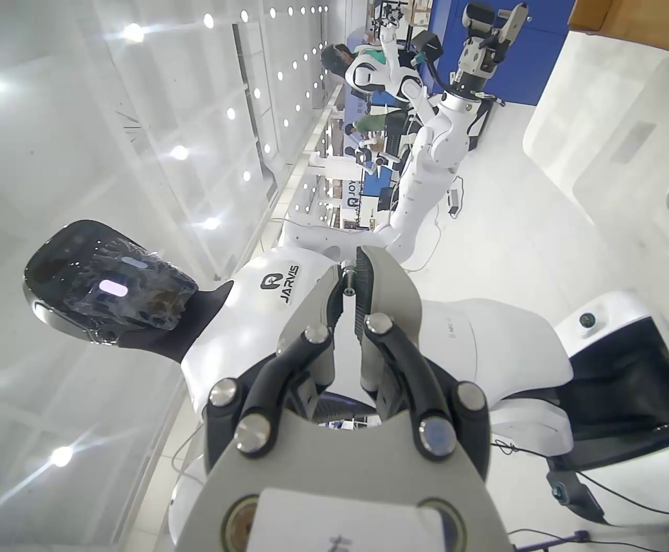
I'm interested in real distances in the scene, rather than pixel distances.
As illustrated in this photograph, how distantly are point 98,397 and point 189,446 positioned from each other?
5.473 ft

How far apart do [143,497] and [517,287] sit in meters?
5.900

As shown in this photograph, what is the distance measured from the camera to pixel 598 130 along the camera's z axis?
1.408 feet

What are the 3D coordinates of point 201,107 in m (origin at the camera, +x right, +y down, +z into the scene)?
(-2.321, -2.572, 3.891)

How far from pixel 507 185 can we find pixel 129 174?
431.3 centimetres

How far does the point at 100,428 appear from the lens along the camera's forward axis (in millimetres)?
3048

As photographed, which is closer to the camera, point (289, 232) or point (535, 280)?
point (289, 232)

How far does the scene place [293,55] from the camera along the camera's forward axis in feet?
18.834

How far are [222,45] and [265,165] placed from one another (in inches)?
85.62

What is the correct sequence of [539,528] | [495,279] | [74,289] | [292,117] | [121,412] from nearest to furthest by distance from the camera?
[74,289] → [539,528] → [495,279] → [121,412] → [292,117]

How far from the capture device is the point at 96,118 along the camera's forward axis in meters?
2.683

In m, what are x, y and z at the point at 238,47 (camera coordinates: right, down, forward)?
(-1.969, -4.035, 4.367)

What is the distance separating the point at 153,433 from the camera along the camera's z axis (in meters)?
3.759

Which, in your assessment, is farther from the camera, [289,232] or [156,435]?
[156,435]

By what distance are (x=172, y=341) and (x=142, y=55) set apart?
4.584 metres

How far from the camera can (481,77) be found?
1.429ft

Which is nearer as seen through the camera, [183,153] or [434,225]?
[434,225]

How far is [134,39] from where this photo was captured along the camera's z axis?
2.850 m

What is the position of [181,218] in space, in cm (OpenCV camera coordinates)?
(-260.3, -76.0, 390.2)

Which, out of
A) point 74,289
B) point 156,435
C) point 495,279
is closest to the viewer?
point 74,289

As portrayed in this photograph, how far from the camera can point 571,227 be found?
1.261 meters

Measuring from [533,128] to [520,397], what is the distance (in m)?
0.612

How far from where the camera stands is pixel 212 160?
4.252 meters
